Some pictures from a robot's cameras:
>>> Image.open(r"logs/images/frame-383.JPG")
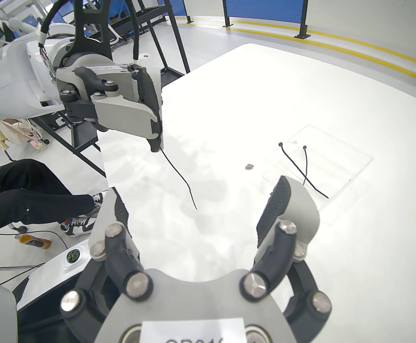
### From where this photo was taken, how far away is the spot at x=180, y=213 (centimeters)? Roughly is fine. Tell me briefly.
The spot at x=180, y=213 sits 25 cm from the camera.

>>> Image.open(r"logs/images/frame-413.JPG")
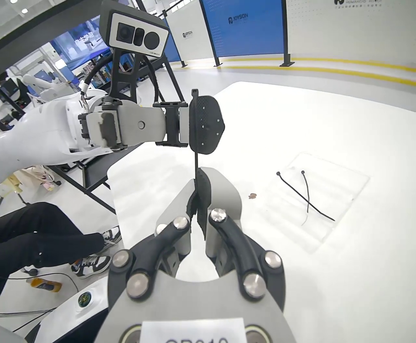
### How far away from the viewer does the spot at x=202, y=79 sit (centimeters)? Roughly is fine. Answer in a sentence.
The z-distance from the camera to the spot at x=202, y=79 is 232 cm.

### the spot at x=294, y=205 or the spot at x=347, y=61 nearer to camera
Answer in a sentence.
Out of the spot at x=294, y=205 and the spot at x=347, y=61, closest to the camera is the spot at x=294, y=205.

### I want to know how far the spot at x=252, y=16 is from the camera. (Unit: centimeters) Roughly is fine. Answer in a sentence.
Along the camera's viewing axis, the spot at x=252, y=16 is 154 cm out.

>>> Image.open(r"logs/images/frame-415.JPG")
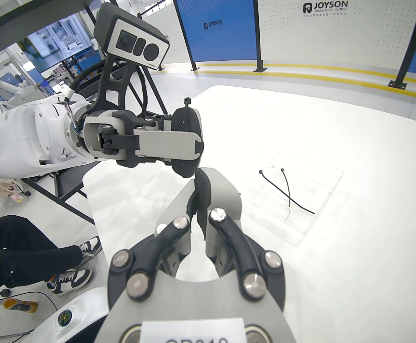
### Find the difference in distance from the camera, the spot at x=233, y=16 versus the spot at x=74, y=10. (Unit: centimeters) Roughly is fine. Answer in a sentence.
The front-to-back separation from the spot at x=74, y=10 back to the spot at x=233, y=16 is 83 cm.

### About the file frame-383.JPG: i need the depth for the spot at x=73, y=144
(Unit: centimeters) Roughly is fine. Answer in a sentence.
The camera sees the spot at x=73, y=144 at a depth of 77 cm.

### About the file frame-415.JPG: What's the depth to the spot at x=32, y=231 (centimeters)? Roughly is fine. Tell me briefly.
The scene depth at the spot at x=32, y=231 is 69 cm.

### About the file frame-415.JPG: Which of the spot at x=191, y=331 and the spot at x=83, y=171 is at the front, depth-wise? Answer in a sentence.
Of the spot at x=191, y=331 and the spot at x=83, y=171, the one in front from the camera's view is the spot at x=191, y=331.

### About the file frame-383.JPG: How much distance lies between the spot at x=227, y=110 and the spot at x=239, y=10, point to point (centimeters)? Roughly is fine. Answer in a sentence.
Measured point to point, the spot at x=227, y=110 and the spot at x=239, y=10 are 228 cm apart.

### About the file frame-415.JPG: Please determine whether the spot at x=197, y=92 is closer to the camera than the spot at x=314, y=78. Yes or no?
no

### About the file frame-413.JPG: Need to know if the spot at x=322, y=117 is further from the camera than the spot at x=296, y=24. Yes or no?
no

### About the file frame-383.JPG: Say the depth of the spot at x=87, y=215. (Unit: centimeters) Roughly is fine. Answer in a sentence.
From the lens, the spot at x=87, y=215 is about 92 cm away.

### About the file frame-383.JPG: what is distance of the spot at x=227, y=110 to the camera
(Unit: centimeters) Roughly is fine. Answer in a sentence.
The distance between the lens and the spot at x=227, y=110 is 35 cm.

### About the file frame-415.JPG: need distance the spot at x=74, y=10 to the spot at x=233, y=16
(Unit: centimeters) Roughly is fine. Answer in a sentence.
A string stretched from the spot at x=74, y=10 to the spot at x=233, y=16 would measure 150 cm.

